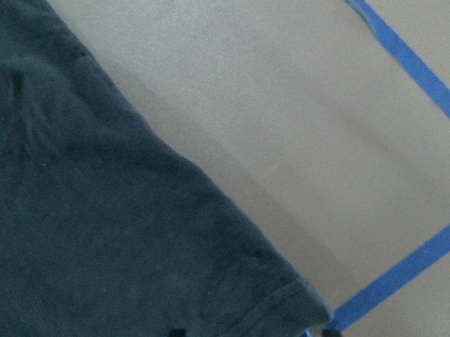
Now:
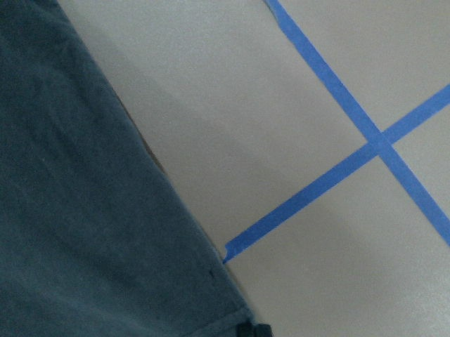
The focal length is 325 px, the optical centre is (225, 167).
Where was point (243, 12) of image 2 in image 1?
[330, 24]
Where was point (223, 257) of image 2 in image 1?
[322, 336]
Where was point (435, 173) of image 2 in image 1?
out of view
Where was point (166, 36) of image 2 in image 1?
[234, 56]
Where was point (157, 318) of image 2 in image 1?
out of view
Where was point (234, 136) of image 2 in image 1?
[327, 177]
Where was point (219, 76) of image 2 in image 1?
[303, 103]
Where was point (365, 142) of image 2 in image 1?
out of view
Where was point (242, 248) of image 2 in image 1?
[347, 325]
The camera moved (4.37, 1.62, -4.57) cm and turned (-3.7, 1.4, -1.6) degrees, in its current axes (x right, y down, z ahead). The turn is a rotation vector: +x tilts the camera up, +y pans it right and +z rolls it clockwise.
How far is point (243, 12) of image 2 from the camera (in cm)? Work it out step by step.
In image 1: (330, 24)
Lens distortion: small
Without the rotation = (330, 24) rotated by (3.7, -1.4, 1.6) degrees = (329, 2)
Shift in x = 329 - 243 = 86 px
Pixels from centre = 329 - 225 = 104 px
Depth = (focal length × move right - pixels from centre × move ahead) / shift = (325 × 4.37 - 104 × (-4.57)) / 86 = (1420.25 - (-475.28)) / 86 = 1895.53 / 86 = 22.0 cm
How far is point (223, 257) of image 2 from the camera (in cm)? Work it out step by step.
In image 1: (322, 336)
Lens distortion: small
Without the rotation = (322, 336) rotated by (3.7, -1.4, 1.6) degrees = (306, 312)
Shift in x = 306 - 223 = 83 px
Pixels from centre = 306 - 225 = 81 px
Depth = (focal length × move right - pixels from centre × move ahead) / shift = (325 × 4.37 - 81 × (-4.57)) / 83 = (1420.25 - (-370.17)) / 83 = 1790.42 / 83 = 21.6 cm
